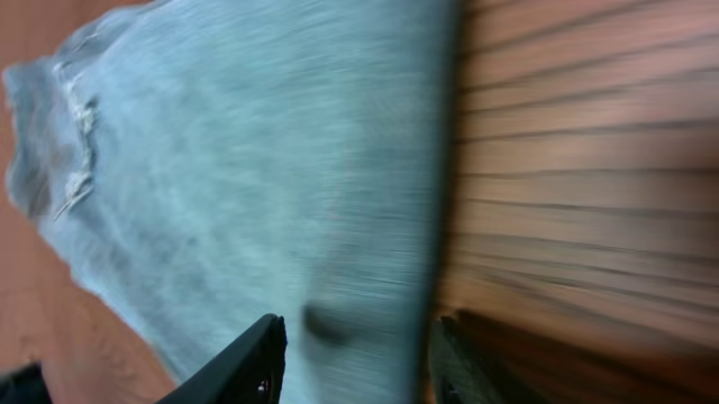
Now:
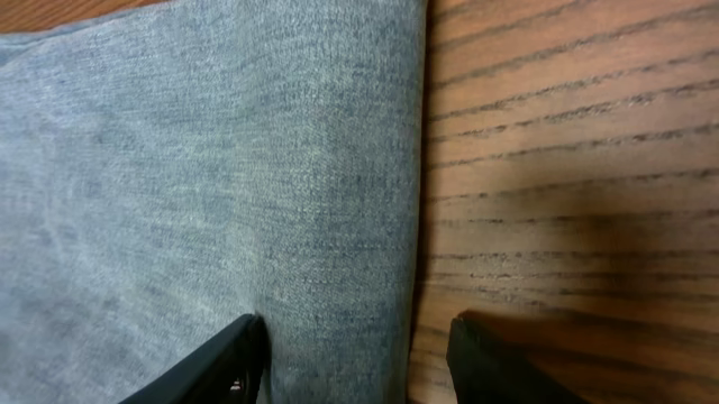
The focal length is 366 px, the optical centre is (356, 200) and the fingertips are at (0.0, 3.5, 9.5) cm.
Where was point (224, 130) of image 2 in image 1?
[272, 97]
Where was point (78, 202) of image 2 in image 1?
[172, 155]
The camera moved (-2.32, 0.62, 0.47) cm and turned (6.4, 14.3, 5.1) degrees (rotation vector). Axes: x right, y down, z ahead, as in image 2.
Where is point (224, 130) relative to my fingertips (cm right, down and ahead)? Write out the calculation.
In image 1: (272, 97)
Lens distortion: small
Without the rotation = (272, 97) rotated by (-6.4, -14.3, -5.1) degrees = (163, 145)
Parallax in x = 163 - 224 = -61 px
Pixels from centre = 163 - 356 = -193 px
Depth = (focal length × move right - pixels from centre × move ahead) / parallax = (366 × (-2.32) - (-193) × 0.47) / (-61) = (-849.12 - (-90.71)) / (-61) = -758.41 / (-61) = 12.4 cm
Right of the camera = (x - centre x) × depth / focal length = (224 - 356) × 12.4 / 366 = -4.5 cm
Down from the camera = (y - centre y) × depth / focal length = (130 - 200) × 12.4 / 366 = -2.4 cm
Offset = (right, down, depth) - fingertips = (-4.5, -2.4, 12.4) - (0.0, 3.5, 9.5) = (-4.5, -5.9, 2.9) cm
Between the fingers? no
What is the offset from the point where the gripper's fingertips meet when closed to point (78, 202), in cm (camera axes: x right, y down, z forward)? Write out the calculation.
In image 1: (172, 155)
Lens distortion: small
Without the rotation = (172, 155) rotated by (-6.4, -14.3, -5.1) degrees = (37, 216)
Parallax in x = 37 - 78 = -41 px
Pixels from centre = 37 - 356 = -319 px
Depth = (focal length × move right - pixels from centre × move ahead) / parallax = (366 × (-2.32) - (-319) × 0.47) / (-41) = (-849.12 - (-149.93)) / (-41) = -699.19 / (-41) = 17.1 cm
Right of the camera ≈ -13.2 cm
Down from the camera ≈ 0.1 cm
Offset = (right, down, depth) - fingertips = (-13.2, 0.1, 17.1) - (0.0, 3.5, 9.5) = (-13.2, -3.4, 7.6) cm
Between the fingers? no
